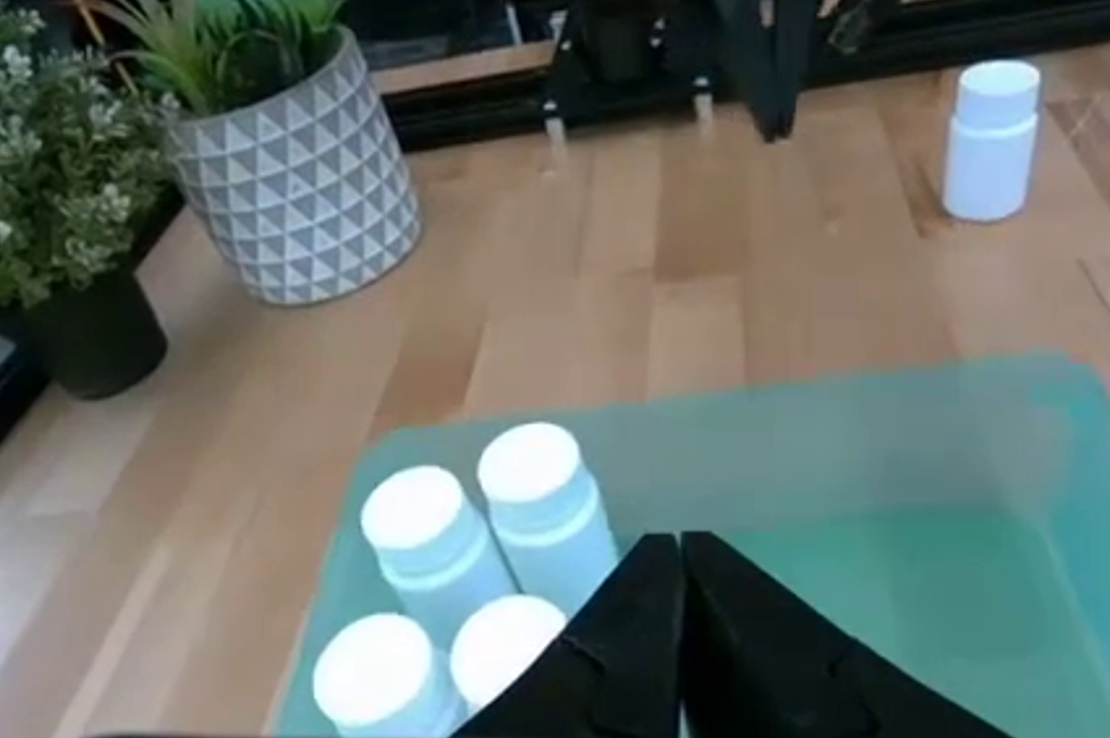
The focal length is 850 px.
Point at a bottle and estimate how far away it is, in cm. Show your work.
Location: (540, 485)
Endpoints: (500, 541), (600, 494)
Size in pixels = √((600 - 500)² + (541 - 494)²) = 110 px
Physical size ≈ 3.8 cm
Depth = focal length × physical size / size in pixels = 850 × 3.8 / 110 = 29.4 cm
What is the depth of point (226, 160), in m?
0.47
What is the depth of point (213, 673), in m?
0.34
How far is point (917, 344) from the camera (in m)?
0.40
